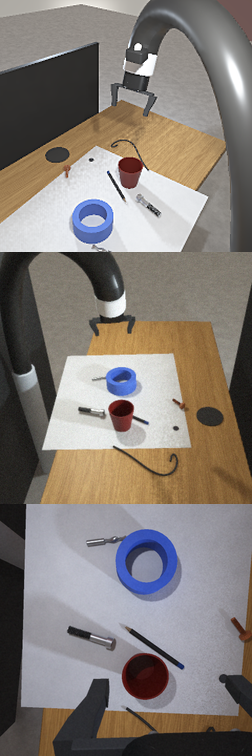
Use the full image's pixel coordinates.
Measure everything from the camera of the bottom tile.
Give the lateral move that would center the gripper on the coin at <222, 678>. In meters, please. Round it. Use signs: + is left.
-0.17

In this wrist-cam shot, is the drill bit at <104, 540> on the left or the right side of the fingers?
left

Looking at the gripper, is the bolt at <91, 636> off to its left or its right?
left

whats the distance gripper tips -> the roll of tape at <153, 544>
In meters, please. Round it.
0.33

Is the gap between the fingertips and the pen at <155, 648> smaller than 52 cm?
Yes.

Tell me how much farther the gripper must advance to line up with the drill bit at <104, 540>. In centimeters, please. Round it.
34

